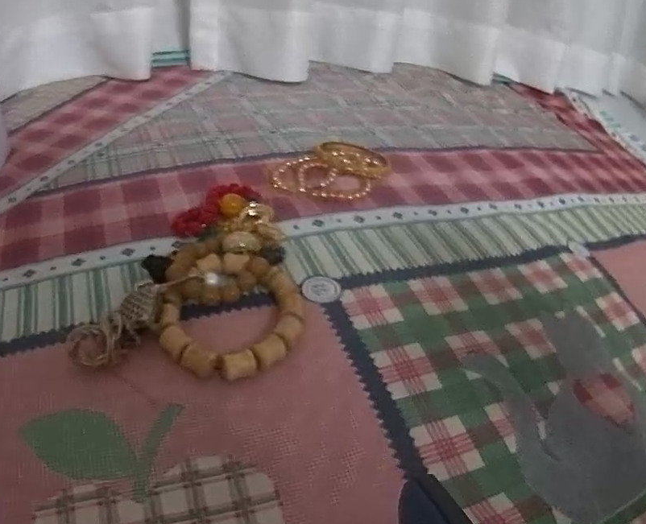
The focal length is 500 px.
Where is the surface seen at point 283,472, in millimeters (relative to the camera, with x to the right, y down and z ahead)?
(-15, 92, 205)

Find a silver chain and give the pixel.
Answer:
[116, 332]

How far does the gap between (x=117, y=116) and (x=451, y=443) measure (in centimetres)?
43.5

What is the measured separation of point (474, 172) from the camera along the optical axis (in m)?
0.464

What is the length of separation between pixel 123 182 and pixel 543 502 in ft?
1.188

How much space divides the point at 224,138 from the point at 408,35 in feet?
1.334

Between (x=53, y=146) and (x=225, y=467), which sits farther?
(x=53, y=146)

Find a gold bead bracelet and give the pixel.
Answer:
(330,171)

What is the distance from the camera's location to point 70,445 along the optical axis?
0.635 ft

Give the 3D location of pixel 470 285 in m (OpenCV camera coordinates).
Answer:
(0.101, 0.013, 0.329)

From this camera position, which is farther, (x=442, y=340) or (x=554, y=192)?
(x=554, y=192)

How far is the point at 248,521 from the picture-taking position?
184 millimetres

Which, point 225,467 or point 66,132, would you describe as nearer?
point 225,467

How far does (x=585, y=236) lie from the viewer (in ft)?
1.368

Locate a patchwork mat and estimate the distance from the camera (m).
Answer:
[439,206], 0.402 m

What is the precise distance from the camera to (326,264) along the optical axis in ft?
1.053

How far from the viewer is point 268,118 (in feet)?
1.612

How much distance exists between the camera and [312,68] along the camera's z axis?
25.27 inches

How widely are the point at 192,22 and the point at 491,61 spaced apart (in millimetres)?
425

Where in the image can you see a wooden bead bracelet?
[234, 328]

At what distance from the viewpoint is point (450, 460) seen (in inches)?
8.75
